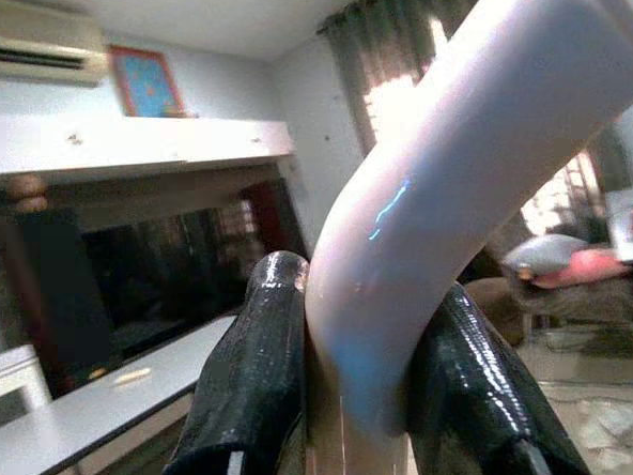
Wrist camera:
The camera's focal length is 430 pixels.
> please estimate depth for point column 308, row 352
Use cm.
~7.0 cm
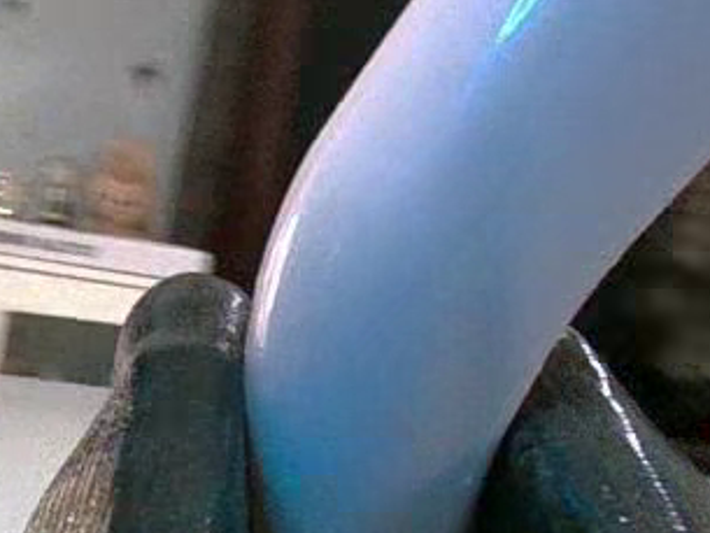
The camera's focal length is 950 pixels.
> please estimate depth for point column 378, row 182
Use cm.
~6.5 cm
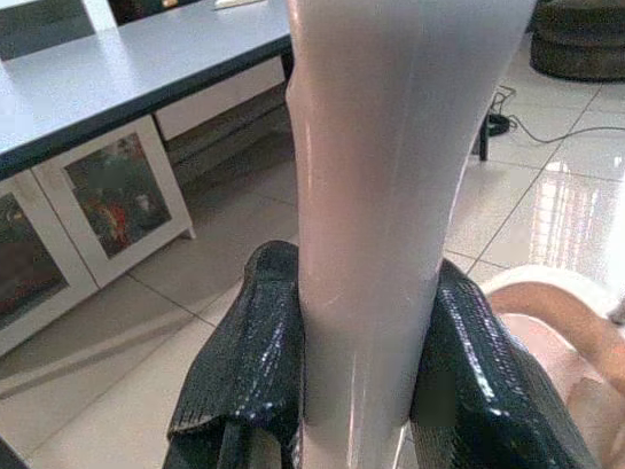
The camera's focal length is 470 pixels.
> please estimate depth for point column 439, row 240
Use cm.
~6.3 cm
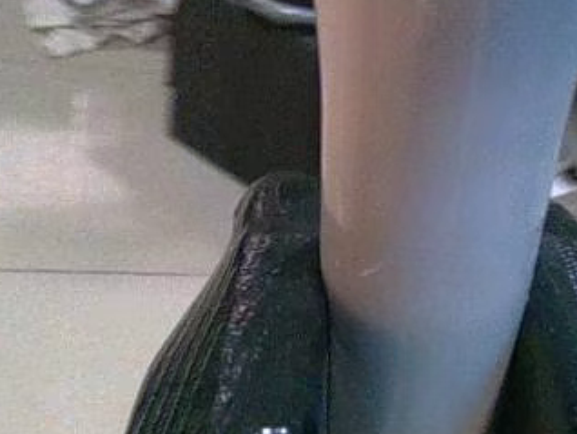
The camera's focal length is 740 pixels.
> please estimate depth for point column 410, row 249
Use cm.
~6.2 cm
